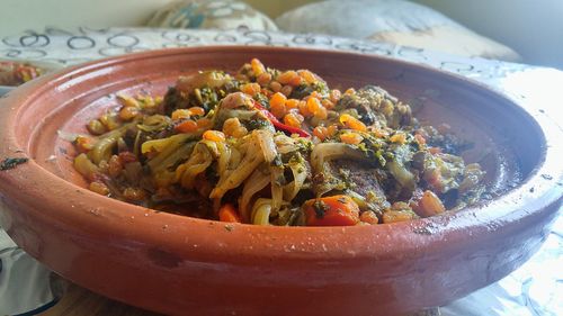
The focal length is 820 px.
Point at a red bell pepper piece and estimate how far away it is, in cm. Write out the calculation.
Position in the image: (280, 124)
Opposite edges: (255, 106), (310, 136)
Size in the image = √((310 − 255)² + (136 − 106)²) = 63 px
Real size ≈ 3.4 cm
Depth = focal length × real size / size in the image = 820 × 3.4 / 63 = 44.3 cm
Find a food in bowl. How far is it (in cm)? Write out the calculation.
Position in the image: (276, 153)
Opposite edges: (73, 140), (479, 166)
Size in the image = √((479 − 73)² + (166 − 140)²) = 407 px
Real size ≈ 21.0 cm
Depth = focal length × real size / size in the image = 820 × 21.0 / 407 = 42.3 cm
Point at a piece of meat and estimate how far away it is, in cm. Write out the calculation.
Position in the image: (376, 107)
Opposite edges: (342, 97), (412, 118)
Size in the image = √((412 − 342)² + (118 − 97)²) = 73 px
Real size ≈ 4.4 cm
Depth = focal length × real size / size in the image = 820 × 4.4 / 73 = 49.4 cm
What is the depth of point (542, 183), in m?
0.356
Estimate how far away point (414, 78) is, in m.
0.549
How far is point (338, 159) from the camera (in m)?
0.407
